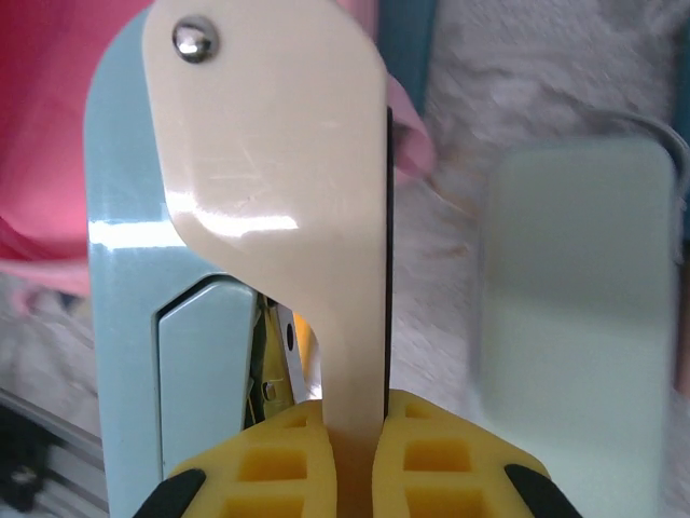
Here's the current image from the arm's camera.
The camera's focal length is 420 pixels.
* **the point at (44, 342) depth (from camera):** 36.1 cm.
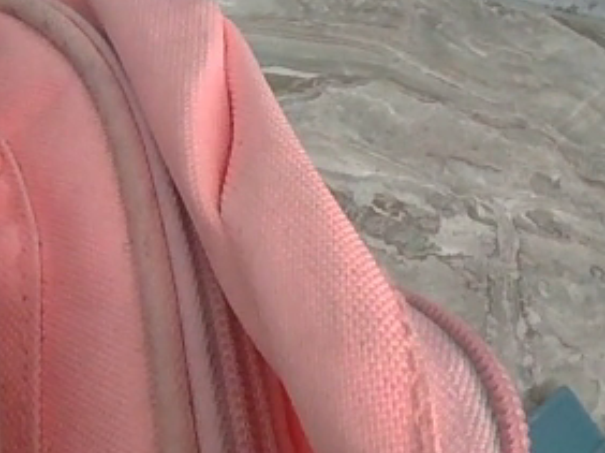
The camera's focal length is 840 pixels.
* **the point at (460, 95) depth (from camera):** 63.4 cm.
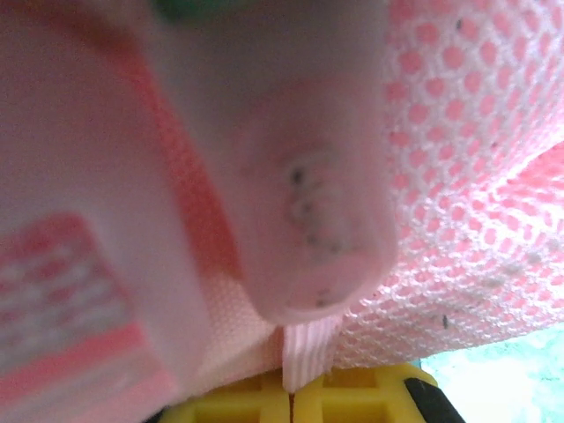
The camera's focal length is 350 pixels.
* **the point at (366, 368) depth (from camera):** 6.7 cm.
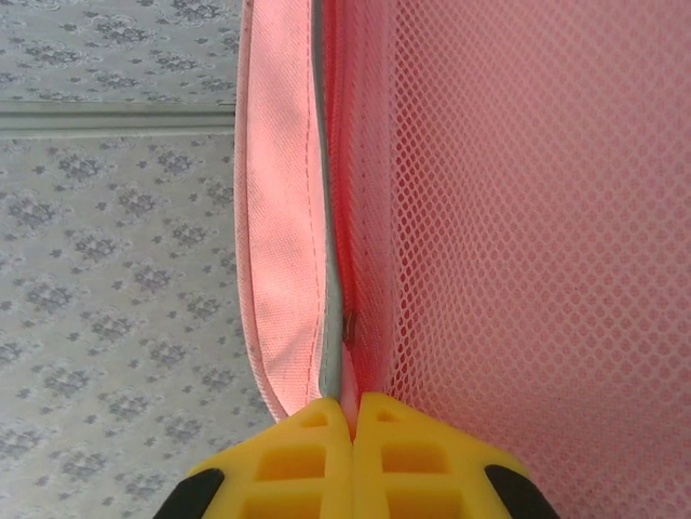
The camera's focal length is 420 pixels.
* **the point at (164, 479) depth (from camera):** 61.2 cm.
